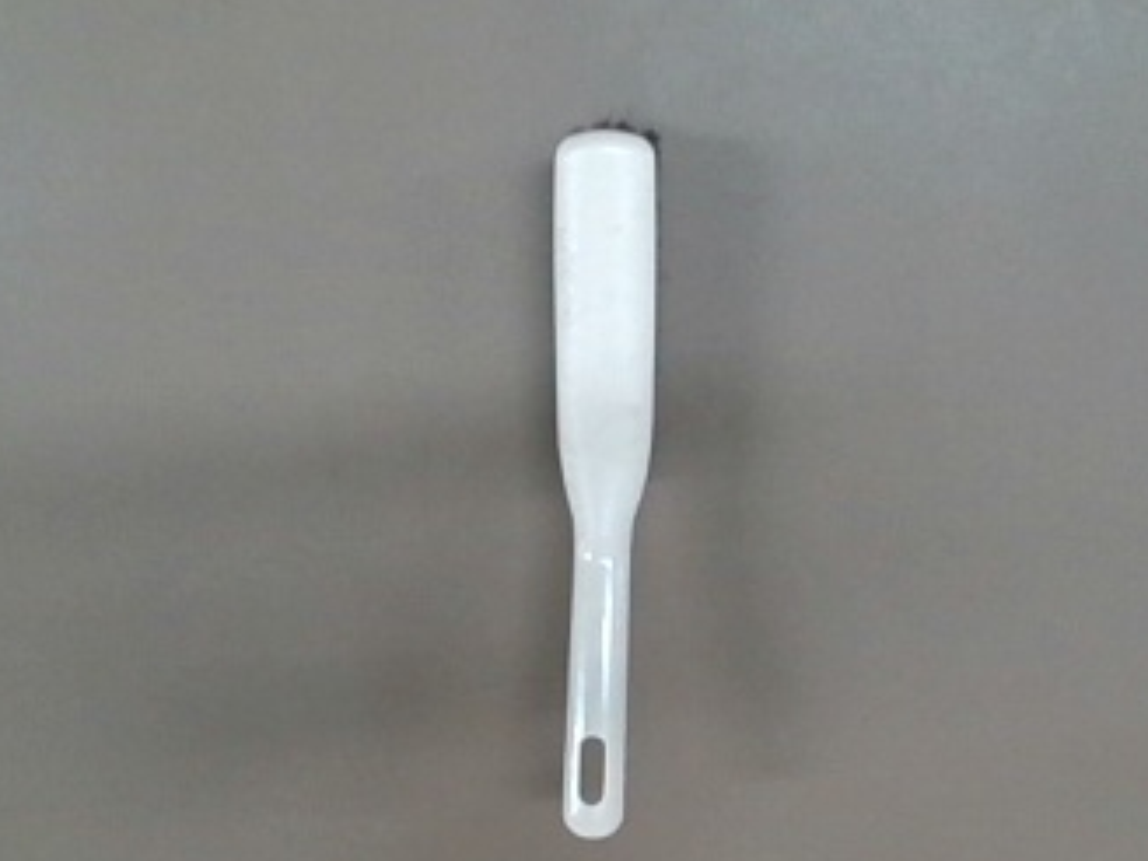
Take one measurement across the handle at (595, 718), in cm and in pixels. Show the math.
Physical size ≈ 12.6 cm
Edges: (592, 838), (601, 551)
Size in pixels = sqrt((601 - 592)^2 + (838 - 551)^2) = 287 px
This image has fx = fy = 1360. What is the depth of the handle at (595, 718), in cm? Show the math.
Depth = focal length * physical size / size in pixels = 1360 * 12.6 / 287 = 59.7 cm
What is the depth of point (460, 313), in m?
0.575
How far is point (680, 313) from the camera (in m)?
0.566
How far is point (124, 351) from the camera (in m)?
0.592
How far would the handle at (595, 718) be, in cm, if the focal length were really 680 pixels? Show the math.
Depth = focal length * physical size / size in pixels = 680 * 12.6 / 287 = 29.9 cm
